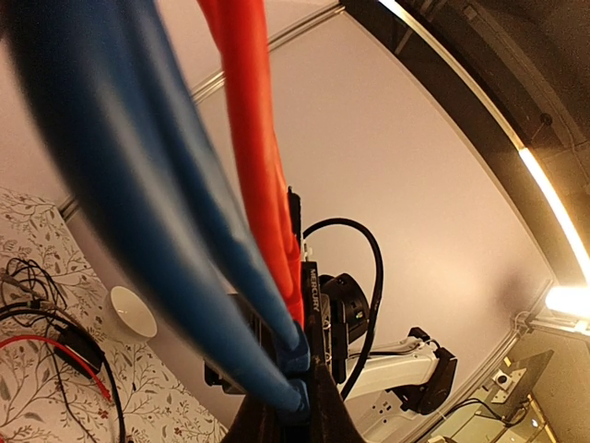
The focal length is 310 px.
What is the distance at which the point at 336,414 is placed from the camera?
2.51 inches

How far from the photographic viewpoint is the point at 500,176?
2.23 meters

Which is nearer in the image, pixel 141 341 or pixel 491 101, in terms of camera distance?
pixel 141 341

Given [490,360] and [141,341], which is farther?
[490,360]

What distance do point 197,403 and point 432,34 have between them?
2240 mm

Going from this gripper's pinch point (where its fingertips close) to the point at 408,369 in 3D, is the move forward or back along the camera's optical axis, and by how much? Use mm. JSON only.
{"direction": "forward", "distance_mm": 276}

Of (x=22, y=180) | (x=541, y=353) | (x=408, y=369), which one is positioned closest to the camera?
(x=408, y=369)

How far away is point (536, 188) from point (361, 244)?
232.2 centimetres

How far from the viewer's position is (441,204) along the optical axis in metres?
0.74

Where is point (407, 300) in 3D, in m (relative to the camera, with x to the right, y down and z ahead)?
(0.276, 0.200, 0.702)

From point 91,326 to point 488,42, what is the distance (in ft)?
8.81

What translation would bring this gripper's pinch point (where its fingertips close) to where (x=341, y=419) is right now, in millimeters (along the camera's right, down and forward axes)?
(11, -5, -32)

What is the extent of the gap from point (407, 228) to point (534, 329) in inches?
17.82

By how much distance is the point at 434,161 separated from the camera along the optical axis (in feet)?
2.48

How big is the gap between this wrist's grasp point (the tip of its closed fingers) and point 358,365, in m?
0.27

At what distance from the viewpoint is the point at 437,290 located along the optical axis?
27.94 inches

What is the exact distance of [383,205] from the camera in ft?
2.40

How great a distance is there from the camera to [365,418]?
17.11 inches

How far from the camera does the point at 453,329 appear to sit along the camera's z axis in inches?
27.52

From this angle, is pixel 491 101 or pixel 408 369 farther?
pixel 491 101

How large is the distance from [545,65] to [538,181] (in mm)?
864

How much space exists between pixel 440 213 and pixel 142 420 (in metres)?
0.78

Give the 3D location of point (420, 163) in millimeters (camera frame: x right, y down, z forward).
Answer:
(330, -136, 752)

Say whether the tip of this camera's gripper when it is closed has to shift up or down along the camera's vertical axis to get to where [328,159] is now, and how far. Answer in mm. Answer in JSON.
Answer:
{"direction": "up", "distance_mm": 189}

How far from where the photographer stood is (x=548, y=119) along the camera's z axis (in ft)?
5.65

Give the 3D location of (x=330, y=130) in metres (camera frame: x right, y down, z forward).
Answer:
(0.094, -0.211, 0.745)

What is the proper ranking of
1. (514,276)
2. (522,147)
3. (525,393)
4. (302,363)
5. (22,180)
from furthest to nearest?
(522,147)
(514,276)
(525,393)
(22,180)
(302,363)
